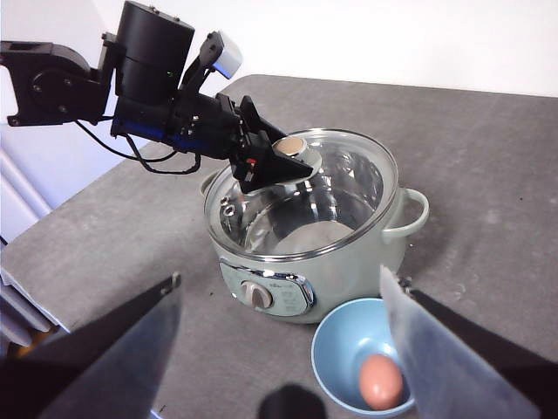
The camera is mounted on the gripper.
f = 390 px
am i left of the lid at [345, 188]
A. Yes B. No
A
In tool terms, how much left/right and up/down until the tool tip points at the brownish egg at [380, 382]?
A. right 3.6 in / down 8.7 in B. right 3.6 in / up 8.7 in C. left 3.6 in / up 8.7 in D. left 3.6 in / down 8.7 in
A
What's the approach distance from the fingertips to the lid at [345, 188]?
A. 5.2 in B. 8.9 in C. 26.6 in D. 15.4 in
D
Quick one: is the blue plate at [336, 348] leftward of the tool tip?
A. No B. Yes
A
If the end effector travels 4 in straight along where it's pointed, does it stop short of the brownish egg at [380, 382]?
A. No B. Yes
B
Would moving the gripper 5 in in its pointing direction leave it still before the blue plate at [336, 348]?
A. No B. Yes
B
